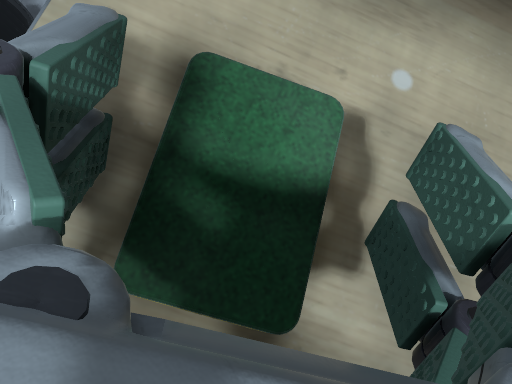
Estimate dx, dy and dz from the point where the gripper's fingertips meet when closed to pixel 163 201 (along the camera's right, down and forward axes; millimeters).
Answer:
(-34, 14, 17)

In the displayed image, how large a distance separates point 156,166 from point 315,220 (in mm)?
60

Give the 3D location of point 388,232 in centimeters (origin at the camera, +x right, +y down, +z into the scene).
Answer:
(4.4, 1.3, 14.0)

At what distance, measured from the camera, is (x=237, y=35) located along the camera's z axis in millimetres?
206

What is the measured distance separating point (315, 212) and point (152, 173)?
60mm

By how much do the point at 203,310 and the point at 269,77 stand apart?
0.091 m

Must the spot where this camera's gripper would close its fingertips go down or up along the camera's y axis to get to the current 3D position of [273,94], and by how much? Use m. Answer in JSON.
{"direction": "up", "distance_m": 0.027}

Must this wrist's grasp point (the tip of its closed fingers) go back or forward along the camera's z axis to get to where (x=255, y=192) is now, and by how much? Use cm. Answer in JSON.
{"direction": "forward", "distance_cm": 2.5}

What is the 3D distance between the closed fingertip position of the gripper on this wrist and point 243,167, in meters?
0.027

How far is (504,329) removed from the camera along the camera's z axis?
2.52 inches

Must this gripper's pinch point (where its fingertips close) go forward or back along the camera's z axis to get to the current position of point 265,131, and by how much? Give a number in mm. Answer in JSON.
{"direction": "forward", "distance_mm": 32}

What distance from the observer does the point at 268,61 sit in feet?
0.677

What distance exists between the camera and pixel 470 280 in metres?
0.199

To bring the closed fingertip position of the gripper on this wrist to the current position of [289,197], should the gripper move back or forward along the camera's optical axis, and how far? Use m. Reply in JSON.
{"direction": "forward", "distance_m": 0.027}

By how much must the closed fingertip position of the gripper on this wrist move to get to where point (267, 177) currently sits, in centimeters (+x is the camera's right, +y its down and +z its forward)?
(0.2, 0.5, 2.8)

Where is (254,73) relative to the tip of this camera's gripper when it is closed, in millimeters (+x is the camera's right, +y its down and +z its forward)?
(-3, -36, 38)

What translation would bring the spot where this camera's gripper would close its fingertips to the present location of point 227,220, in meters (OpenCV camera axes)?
(-0.012, 0.020, 0.020)

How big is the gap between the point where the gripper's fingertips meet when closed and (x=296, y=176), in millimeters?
33

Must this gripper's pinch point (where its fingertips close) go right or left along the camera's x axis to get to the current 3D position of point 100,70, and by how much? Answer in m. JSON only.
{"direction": "left", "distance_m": 0.041}

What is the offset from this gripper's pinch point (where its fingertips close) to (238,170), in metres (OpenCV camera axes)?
(-0.008, 0.003, 0.026)
